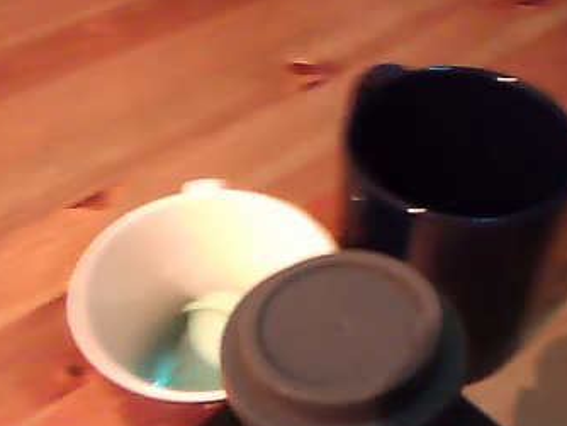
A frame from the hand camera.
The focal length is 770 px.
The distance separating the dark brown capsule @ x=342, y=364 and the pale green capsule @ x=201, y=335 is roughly 19.2 centimetres.
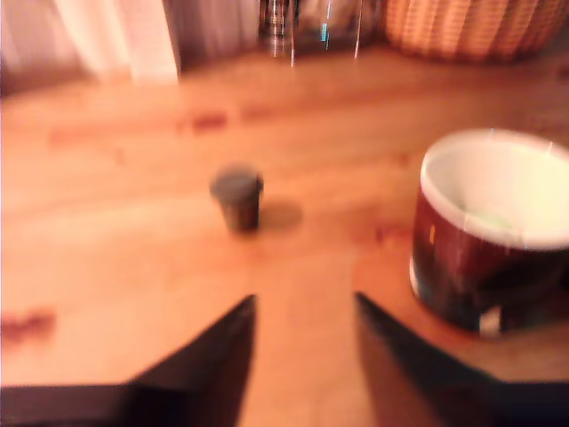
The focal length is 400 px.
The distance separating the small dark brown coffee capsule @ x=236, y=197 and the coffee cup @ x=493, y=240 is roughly 14.7 centimetres.
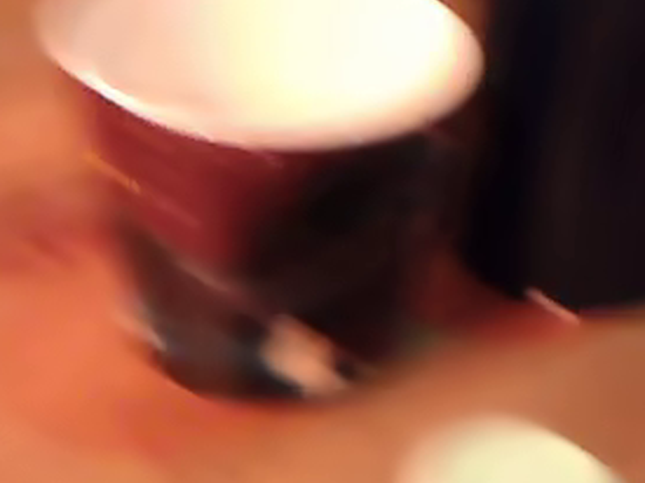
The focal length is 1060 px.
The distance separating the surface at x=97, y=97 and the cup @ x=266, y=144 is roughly 3.5 centimetres.
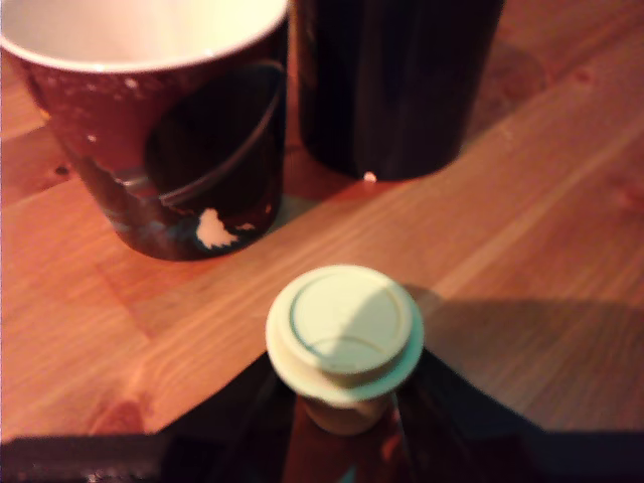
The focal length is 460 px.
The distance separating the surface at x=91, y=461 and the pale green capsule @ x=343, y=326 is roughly 5.1 centimetres.
